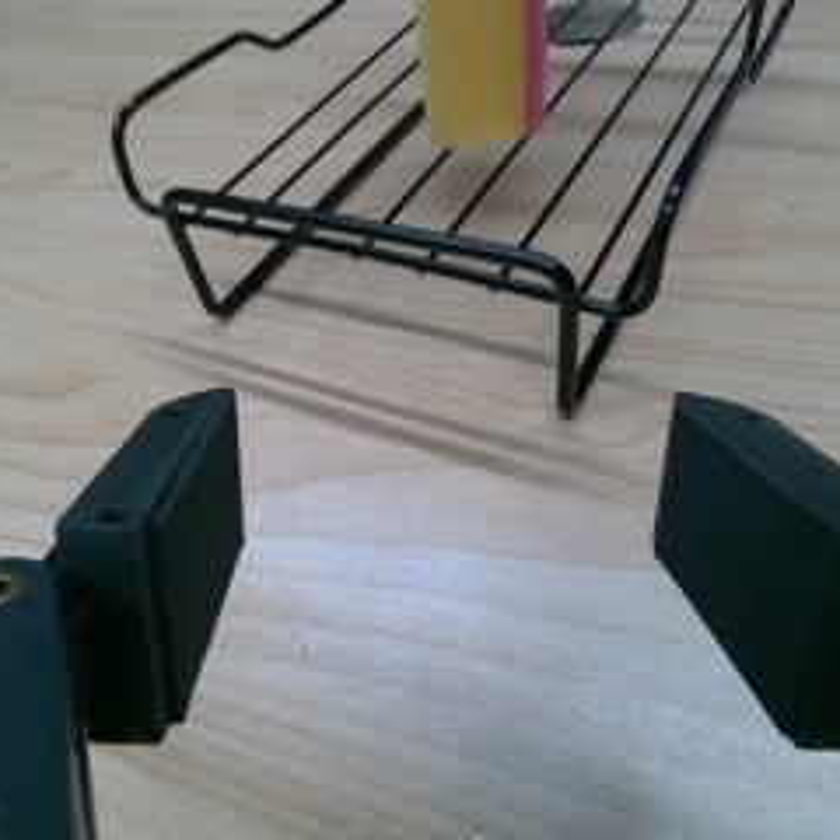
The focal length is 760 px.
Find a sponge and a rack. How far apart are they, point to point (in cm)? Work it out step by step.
Sponge: at (484, 36), depth ≈ 17.9 cm
Rack: at (670, 50), depth ≈ 30.2 cm
Gap across the image ≈ 10.6 cm
Depth gap = 30.2 − 17.9 = 12.3 cm
Total distance = √(gap across the image² + depth gap²) = √(10.6² + 12.3²) = 16.2 cm
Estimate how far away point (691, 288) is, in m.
0.204
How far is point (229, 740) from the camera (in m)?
0.142
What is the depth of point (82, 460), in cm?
19.7
